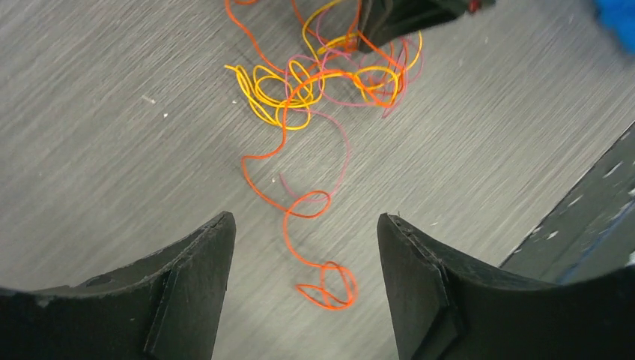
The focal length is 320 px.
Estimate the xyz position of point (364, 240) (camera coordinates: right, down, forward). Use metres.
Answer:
(0.043, 0.054, 0.296)

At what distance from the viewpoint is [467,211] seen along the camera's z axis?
0.311 metres

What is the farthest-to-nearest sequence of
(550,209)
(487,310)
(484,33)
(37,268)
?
(550,209), (484,33), (37,268), (487,310)

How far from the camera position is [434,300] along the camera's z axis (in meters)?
0.085

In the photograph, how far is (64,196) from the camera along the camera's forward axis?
0.254 metres

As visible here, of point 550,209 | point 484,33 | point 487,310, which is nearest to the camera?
point 487,310

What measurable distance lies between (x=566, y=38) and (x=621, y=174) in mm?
152

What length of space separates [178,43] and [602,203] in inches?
17.17

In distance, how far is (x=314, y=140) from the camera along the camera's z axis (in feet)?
0.929

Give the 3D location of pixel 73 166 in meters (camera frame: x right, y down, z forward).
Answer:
(-0.193, -0.012, 0.254)

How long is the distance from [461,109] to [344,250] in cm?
17.1

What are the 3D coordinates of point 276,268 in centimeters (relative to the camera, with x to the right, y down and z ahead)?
(-3.6, 7.7, 28.4)

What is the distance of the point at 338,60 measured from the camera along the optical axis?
0.927ft

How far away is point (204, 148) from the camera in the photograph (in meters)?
0.269

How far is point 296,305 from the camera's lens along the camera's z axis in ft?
0.948

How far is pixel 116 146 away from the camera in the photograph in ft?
0.847

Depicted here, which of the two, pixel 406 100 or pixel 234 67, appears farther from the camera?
pixel 406 100

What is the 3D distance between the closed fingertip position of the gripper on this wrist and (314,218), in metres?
0.139

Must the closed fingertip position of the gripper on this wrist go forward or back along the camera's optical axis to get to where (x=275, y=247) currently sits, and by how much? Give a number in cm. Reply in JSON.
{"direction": "forward", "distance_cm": 13.4}

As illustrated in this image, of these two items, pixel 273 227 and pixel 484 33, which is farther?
pixel 484 33

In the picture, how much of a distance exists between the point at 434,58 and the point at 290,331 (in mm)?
281

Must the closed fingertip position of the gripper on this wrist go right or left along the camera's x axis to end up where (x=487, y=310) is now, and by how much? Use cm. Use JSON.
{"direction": "right", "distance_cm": 3.5}

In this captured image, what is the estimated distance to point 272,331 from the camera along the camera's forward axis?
0.941 feet

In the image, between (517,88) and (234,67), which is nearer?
(234,67)

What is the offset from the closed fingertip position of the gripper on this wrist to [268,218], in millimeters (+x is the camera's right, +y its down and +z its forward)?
(-39, 14, 131)

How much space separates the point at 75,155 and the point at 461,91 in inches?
13.27

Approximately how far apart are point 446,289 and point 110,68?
28.7cm
